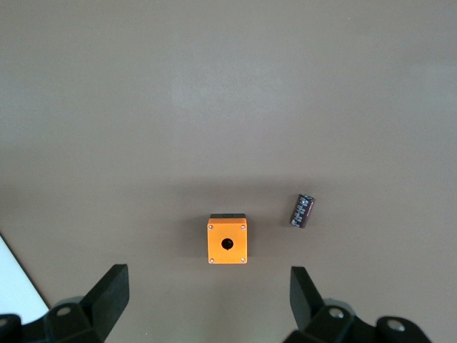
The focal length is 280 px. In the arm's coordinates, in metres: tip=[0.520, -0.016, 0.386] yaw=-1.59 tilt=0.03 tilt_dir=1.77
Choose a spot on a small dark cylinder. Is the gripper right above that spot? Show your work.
Small dark cylinder: at (302, 210)
Where the gripper would land: (228, 179)
Error right in the picture ≈ 0.141 m
Error up in the picture ≈ -0.057 m
Picture right, in the arm's axes = (cos(yaw), sin(yaw)) = (cos(-1.59), sin(-1.59)) = (-0.019, -1.000)
Picture up, in the arm's axes = (-sin(yaw), cos(yaw)) = (1.000, -0.019)
Move = error right × picture right + error up × picture up = 0.141 × (-0.019, -1.000) + (-0.057) × (1.000, -0.019) = (-0.060, -0.140) m
Target = tip + move = (0.520, -0.016) + (-0.060, -0.140) = (0.460, -0.156) m
Distance to move = √((-0.060)² + (-0.140)²) = 0.152 m
Lined up (within 0.02 m)? 0.152 ≥ 0.02, so no
